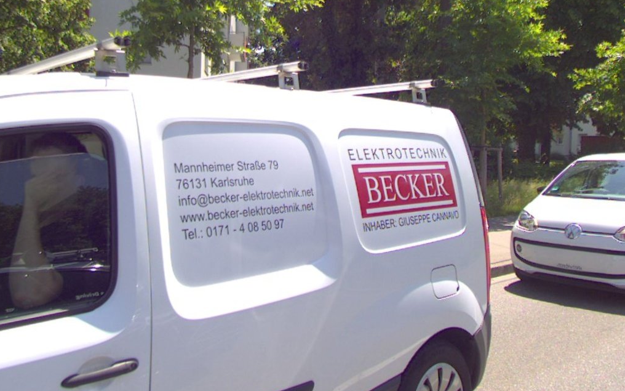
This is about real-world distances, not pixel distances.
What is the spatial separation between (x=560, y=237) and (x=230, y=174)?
5.40 meters

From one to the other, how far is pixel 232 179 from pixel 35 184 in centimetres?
69

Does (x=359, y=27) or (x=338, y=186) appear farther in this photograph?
(x=359, y=27)

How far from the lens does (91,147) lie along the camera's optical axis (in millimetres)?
1997

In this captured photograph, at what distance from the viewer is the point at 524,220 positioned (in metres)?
7.20

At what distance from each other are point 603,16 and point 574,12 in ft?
3.68

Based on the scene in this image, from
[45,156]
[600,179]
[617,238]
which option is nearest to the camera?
[45,156]

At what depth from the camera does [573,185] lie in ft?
28.4

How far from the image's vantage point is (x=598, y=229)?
259 inches

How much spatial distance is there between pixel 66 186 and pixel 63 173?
4 centimetres

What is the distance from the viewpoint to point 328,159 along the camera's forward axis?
2.57 m

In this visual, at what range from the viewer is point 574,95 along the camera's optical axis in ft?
82.2

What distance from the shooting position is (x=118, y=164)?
1.86 m

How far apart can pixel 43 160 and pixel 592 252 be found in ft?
19.2

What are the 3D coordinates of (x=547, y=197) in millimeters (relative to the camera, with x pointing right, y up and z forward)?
(2680, -1, 7348)

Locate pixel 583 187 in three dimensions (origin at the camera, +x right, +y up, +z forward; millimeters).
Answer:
(3566, 126, 8514)

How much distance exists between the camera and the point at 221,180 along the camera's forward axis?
2164 millimetres

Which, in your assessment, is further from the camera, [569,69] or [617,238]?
[569,69]

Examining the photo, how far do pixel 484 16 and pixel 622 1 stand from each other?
48.1ft

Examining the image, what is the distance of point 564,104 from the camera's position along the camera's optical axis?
2548cm

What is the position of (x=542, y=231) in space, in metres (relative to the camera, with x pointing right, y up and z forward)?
(2.45, -0.36, 6.88)

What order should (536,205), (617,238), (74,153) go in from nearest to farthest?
(74,153) < (617,238) < (536,205)

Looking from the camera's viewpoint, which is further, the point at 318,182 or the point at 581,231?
the point at 581,231
